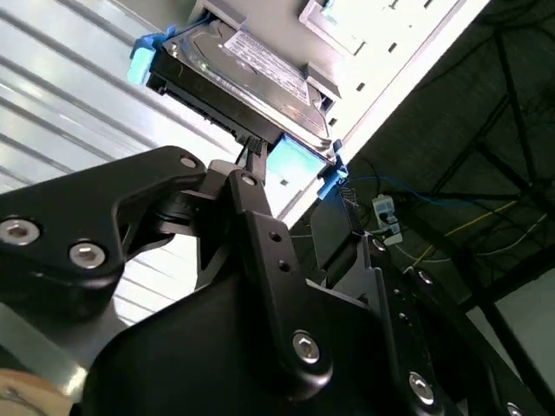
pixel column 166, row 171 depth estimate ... 96 millimetres
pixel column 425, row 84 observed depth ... 1051 millimetres
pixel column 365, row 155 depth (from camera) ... 1194 millimetres
